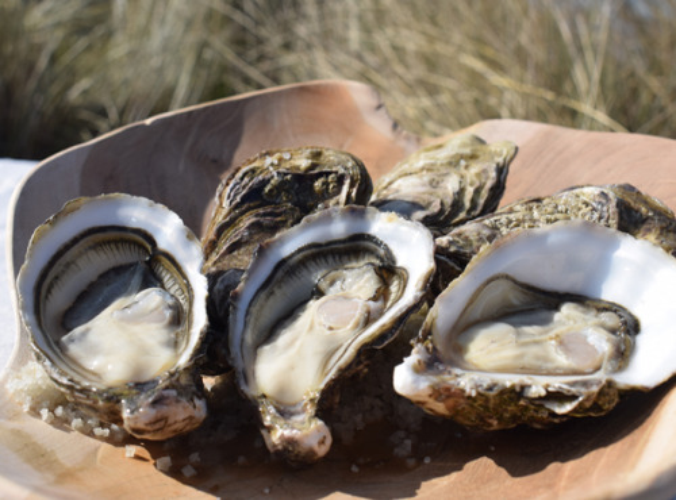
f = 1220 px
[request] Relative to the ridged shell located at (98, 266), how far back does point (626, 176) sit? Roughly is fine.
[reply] 4 inches.
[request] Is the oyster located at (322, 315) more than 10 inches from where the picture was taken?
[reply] Yes.
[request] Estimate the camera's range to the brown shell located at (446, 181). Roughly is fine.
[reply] 19 inches.
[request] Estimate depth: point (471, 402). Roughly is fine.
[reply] 15 inches.
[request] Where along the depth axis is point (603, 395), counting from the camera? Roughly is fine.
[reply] 15 inches.
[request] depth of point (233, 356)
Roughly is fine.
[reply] 16 inches.
